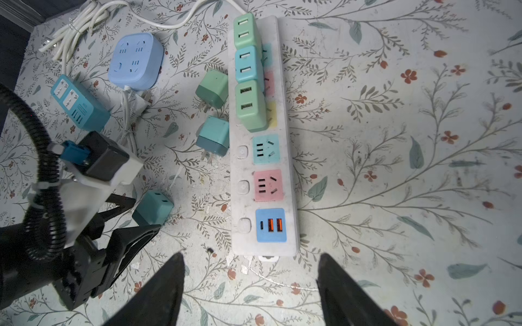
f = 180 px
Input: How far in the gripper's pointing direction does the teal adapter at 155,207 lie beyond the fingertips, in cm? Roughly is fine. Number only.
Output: 15
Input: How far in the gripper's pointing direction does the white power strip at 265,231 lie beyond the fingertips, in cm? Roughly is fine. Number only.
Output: 9
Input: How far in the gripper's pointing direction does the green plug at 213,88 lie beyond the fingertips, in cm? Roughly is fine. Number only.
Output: 23
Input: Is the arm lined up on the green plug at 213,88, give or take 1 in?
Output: no
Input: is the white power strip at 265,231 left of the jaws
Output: no
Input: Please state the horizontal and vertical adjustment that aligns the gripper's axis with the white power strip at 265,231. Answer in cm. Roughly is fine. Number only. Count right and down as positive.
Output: 2, 8
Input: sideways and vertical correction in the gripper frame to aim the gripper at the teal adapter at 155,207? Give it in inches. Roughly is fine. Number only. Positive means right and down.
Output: -5, 4
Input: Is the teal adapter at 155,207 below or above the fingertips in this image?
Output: above
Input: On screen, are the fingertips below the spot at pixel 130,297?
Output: no
